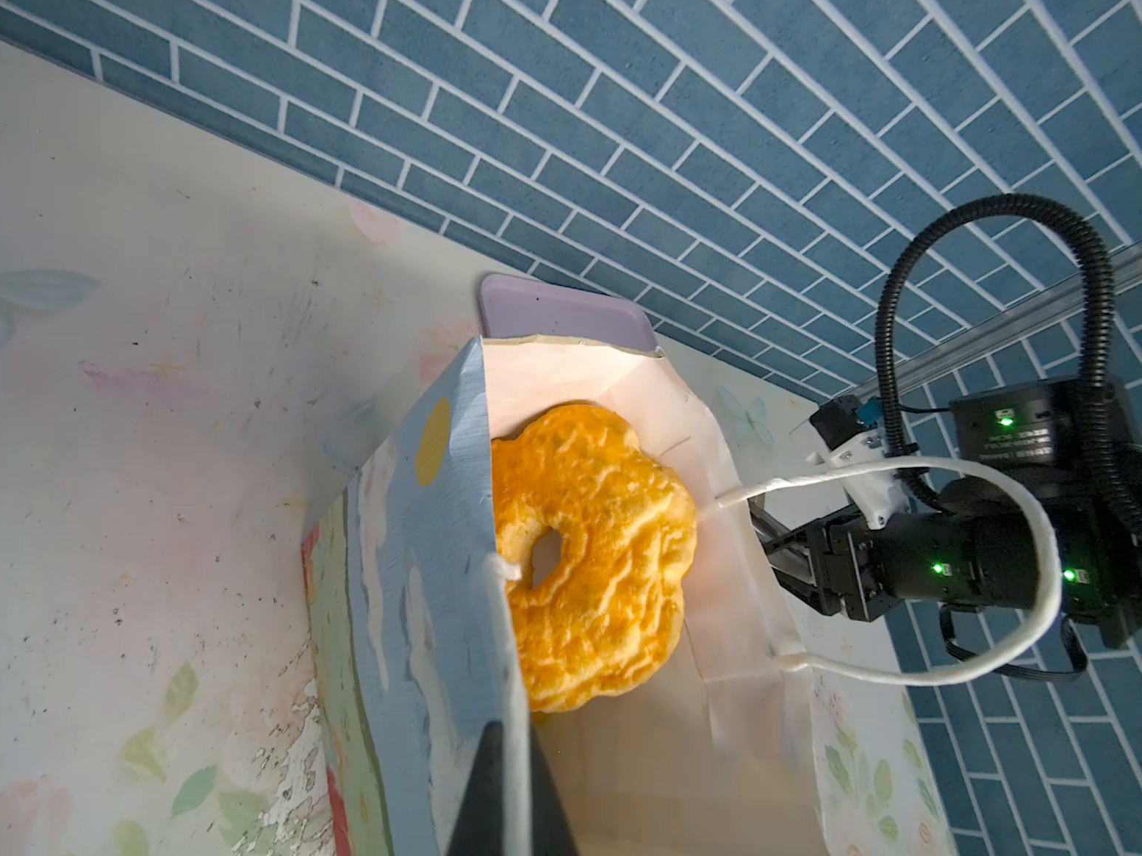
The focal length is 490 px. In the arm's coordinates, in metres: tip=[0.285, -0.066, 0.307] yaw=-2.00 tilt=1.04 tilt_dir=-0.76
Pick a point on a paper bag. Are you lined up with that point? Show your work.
Paper bag: at (414, 652)
Spot straight below the gripper: (275, 741)
Offset right in the image ≈ 0.007 m
Offset up in the image ≈ 0.024 m
Image right, in the arm's axes = (cos(yaw), sin(yaw)) = (cos(-2.00), sin(-2.00)) = (-0.416, -0.909)
Image up, in the arm's axes = (-sin(yaw), cos(yaw)) = (0.909, -0.416)
Move = offset right × image right + offset up × image up = 0.007 × (-0.416, -0.909) + 0.024 × (0.909, -0.416) = (0.019, -0.016) m
Target = tip + move = (0.285, -0.066) + (0.019, -0.016) = (0.304, -0.082) m
Length of the move = √(0.019² + (-0.016)²) = 0.025 m
Lined up (within 0.02 m)? 0.025 ≥ 0.02, so no
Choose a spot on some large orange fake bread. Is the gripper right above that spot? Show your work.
Large orange fake bread: at (580, 483)
Spot straight below the gripper: (275, 741)
Offset right in the image ≈ 0.070 m
Offset up in the image ≈ 0.089 m
Image right, in the arm's axes = (cos(yaw), sin(yaw)) = (cos(-2.00), sin(-2.00)) = (-0.416, -0.909)
Image up, in the arm's axes = (-sin(yaw), cos(yaw)) = (0.909, -0.416)
Move = offset right × image right + offset up × image up = 0.070 × (-0.416, -0.909) + 0.089 × (0.909, -0.416) = (0.052, -0.101) m
Target = tip + move = (0.285, -0.066) + (0.052, -0.101) = (0.337, -0.167) m
Length of the move = √(0.052² + (-0.101)²) = 0.114 m
Lined up (within 0.02 m)? 0.114 ≥ 0.02, so no
